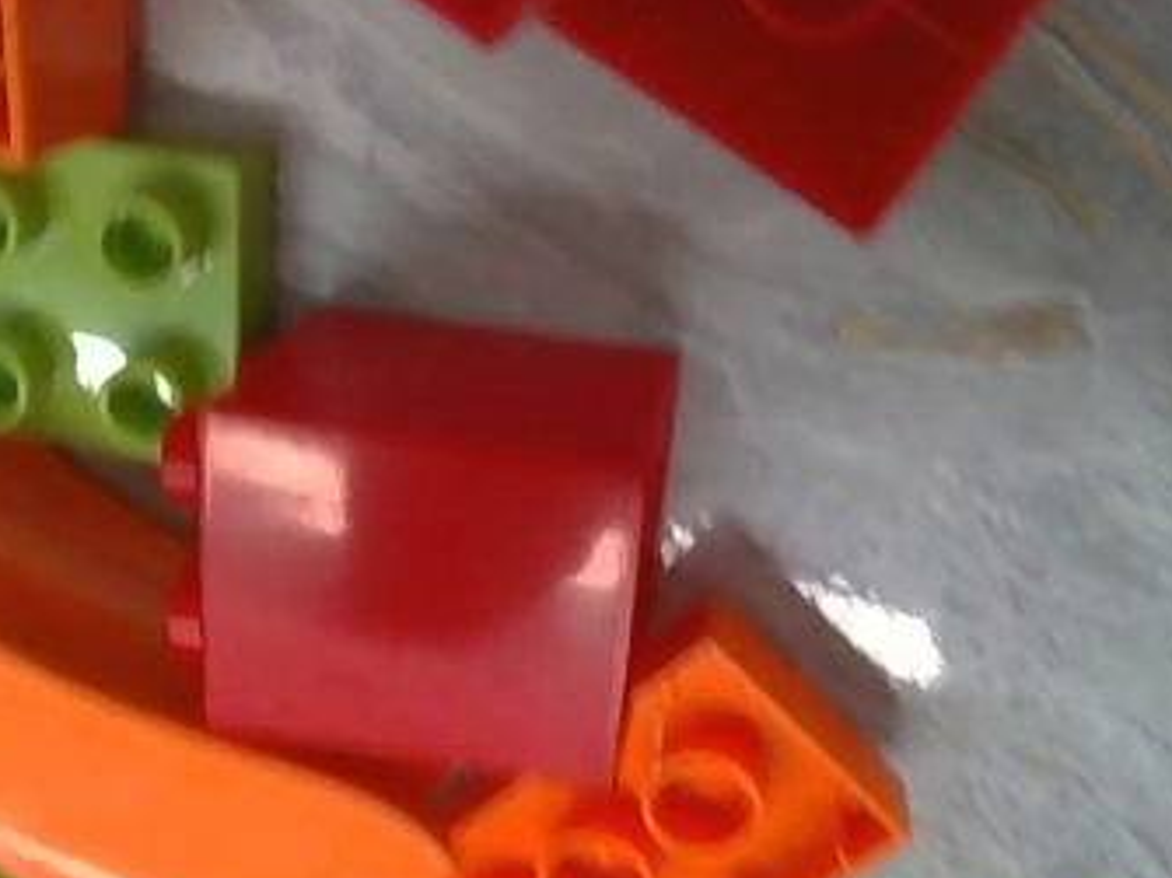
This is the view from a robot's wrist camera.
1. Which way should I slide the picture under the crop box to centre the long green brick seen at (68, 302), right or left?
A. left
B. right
B.
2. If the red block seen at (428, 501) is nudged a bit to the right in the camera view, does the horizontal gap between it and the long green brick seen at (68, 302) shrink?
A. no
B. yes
A.
